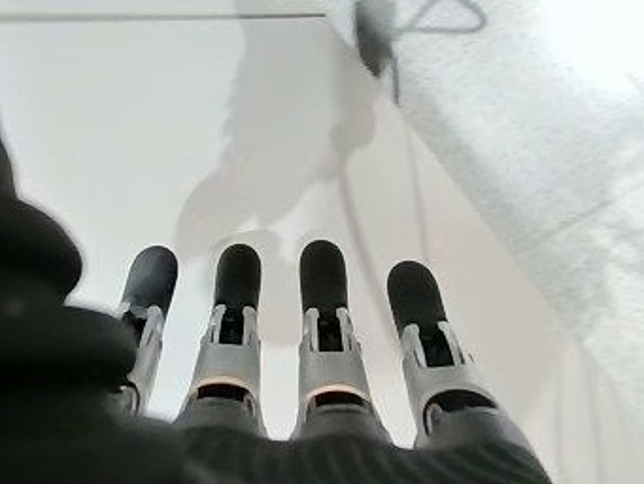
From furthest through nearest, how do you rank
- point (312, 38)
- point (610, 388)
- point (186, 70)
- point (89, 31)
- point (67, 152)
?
point (610, 388), point (312, 38), point (186, 70), point (89, 31), point (67, 152)

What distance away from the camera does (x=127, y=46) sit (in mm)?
224

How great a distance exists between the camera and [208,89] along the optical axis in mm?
261

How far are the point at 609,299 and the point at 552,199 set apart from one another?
0.368ft

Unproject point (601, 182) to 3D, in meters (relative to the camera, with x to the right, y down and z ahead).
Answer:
(0.260, -0.061, 0.601)

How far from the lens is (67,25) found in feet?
0.656

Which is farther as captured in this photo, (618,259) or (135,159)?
(618,259)

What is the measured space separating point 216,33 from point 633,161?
0.446m

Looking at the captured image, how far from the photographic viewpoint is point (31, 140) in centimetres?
16.0

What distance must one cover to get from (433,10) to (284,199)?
15.42 inches

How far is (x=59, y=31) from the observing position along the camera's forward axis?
19.5cm

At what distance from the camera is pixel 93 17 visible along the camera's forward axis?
21.6 centimetres

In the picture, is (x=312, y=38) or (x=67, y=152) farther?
(x=312, y=38)

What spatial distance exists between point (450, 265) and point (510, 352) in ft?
0.198

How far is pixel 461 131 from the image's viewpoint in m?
0.609

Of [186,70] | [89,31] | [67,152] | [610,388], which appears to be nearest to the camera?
[67,152]

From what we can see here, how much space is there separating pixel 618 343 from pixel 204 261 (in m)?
0.568

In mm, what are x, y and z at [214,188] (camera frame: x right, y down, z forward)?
(-41, -20, 223)

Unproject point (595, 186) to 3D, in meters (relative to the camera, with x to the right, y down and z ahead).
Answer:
(0.256, -0.057, 0.603)

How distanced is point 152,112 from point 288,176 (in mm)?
83

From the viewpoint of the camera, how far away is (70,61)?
0.192 m

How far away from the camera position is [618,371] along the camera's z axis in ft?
2.182

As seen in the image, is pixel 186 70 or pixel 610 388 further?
pixel 610 388
